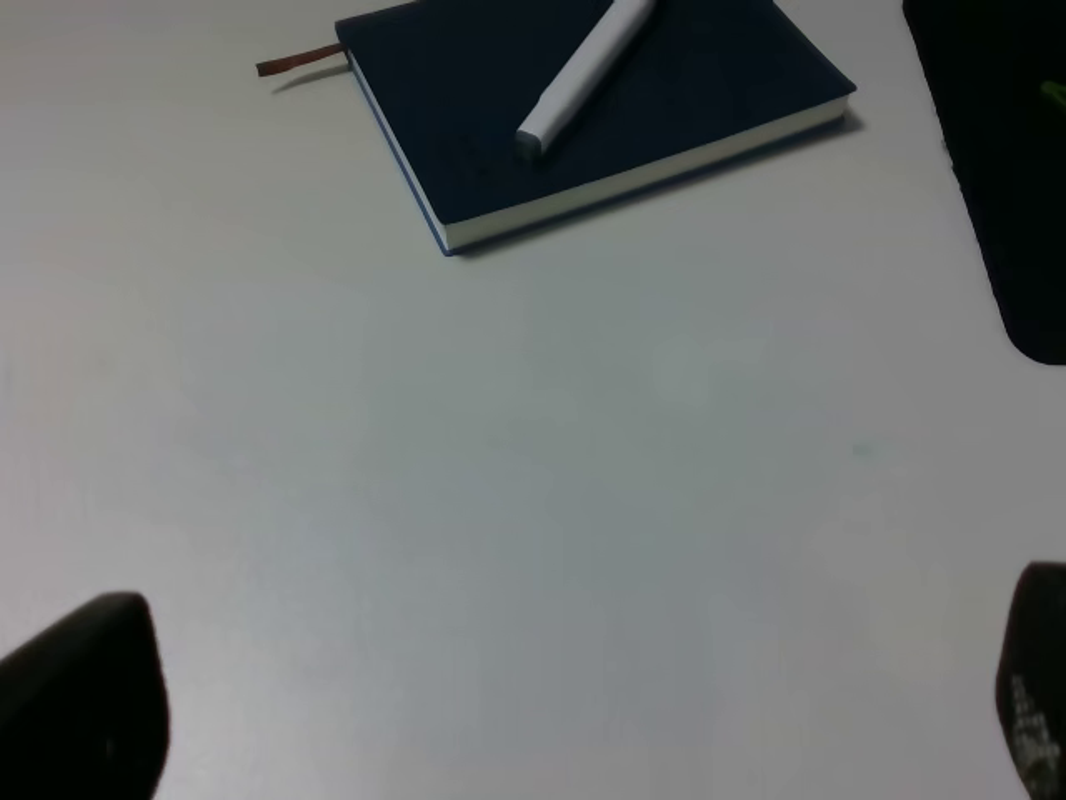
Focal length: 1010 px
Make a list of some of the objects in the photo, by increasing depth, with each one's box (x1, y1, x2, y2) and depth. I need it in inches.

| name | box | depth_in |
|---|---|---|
| dark blue notebook | [336, 0, 854, 255] | 19.5 |
| white marker pen | [516, 0, 655, 160] | 19.8 |
| black mouse pad | [904, 0, 1066, 365] | 20.5 |

